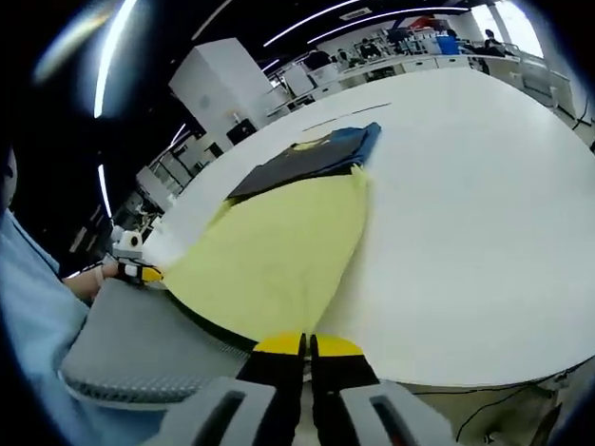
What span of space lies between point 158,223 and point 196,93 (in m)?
2.689

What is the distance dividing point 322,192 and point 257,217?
3.74 inches

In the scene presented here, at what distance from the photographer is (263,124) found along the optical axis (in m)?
2.682

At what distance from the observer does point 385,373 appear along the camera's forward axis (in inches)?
3.49

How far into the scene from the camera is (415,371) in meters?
0.079

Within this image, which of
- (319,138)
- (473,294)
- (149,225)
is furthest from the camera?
(149,225)

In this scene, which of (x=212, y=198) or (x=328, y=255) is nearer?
(x=328, y=255)

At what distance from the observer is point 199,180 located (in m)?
1.329

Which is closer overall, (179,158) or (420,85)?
(420,85)

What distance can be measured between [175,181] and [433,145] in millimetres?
6444

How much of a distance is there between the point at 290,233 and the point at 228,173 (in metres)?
0.658

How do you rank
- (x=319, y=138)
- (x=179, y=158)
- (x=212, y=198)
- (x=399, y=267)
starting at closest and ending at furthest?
(x=399, y=267) → (x=319, y=138) → (x=212, y=198) → (x=179, y=158)

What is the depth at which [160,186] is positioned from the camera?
16.038 ft

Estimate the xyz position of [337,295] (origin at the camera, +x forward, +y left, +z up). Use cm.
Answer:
(15.0, -3.2, -5.7)

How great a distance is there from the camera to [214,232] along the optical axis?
1.005 ft

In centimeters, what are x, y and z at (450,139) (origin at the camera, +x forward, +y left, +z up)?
(20.5, -21.3, 12.4)

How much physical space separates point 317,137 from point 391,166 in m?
0.286

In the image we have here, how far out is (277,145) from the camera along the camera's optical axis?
64.4 cm

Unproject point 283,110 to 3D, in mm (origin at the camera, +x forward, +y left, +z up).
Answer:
(2702, 221, 1707)

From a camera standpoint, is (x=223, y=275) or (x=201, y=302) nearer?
(x=201, y=302)

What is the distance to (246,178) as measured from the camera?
0.463 metres

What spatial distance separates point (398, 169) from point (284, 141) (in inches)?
19.27

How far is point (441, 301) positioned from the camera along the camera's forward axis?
0.100 m
